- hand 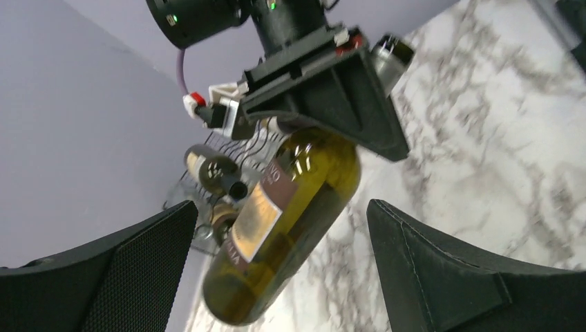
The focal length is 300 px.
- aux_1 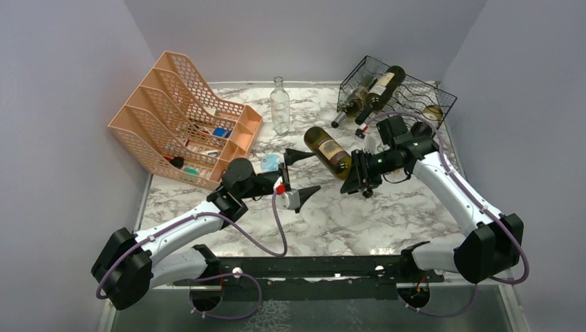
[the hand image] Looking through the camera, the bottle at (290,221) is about 24 cm away.
